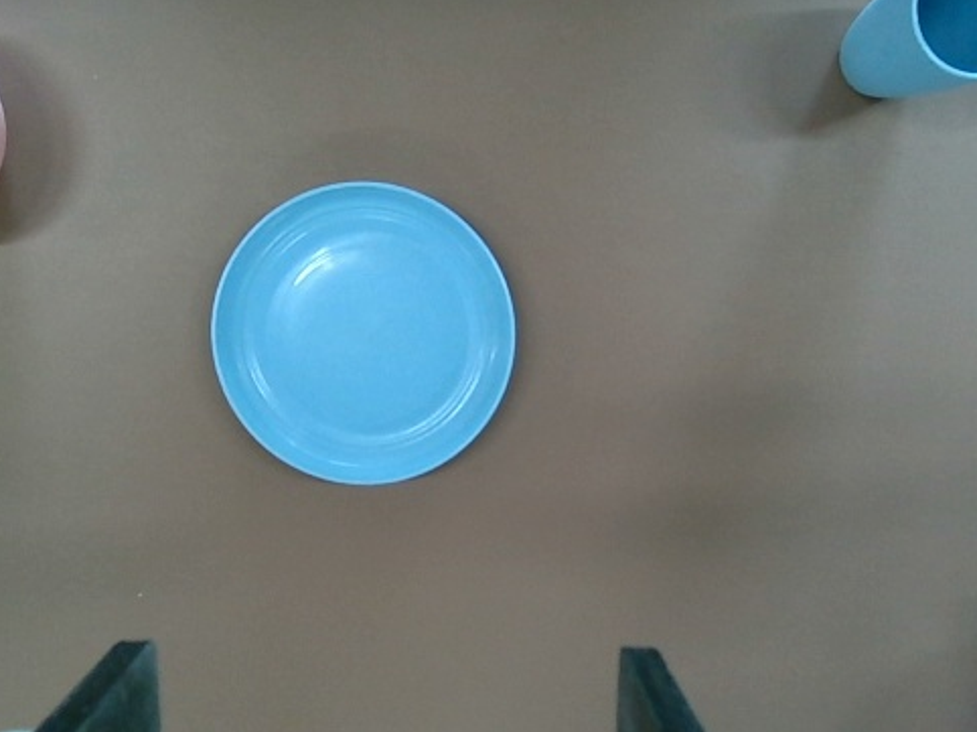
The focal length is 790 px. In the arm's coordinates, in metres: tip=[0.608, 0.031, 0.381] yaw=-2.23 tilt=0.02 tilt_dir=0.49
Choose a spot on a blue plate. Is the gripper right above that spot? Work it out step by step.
Blue plate: at (363, 311)
Spot straight below the gripper: (433, 407)
Error right in the picture ≈ -0.046 m
Error up in the picture ≈ 0.066 m
Picture right, in the arm's axes = (cos(yaw), sin(yaw)) = (cos(-2.23), sin(-2.23)) = (-0.612, -0.790)
Picture up, in the arm's axes = (-sin(yaw), cos(yaw)) = (0.790, -0.612)
Move = error right × picture right + error up × picture up = -0.046 × (-0.612, -0.790) + 0.066 × (0.790, -0.612) = (0.080, -0.004) m
Target = tip + move = (0.608, 0.031) + (0.080, -0.004) = (0.688, 0.027) m
Distance to move = √(0.080² + (-0.004)²) = 0.080 m
Lined up (within 0.02 m)? 0.080 ≥ 0.02, so no
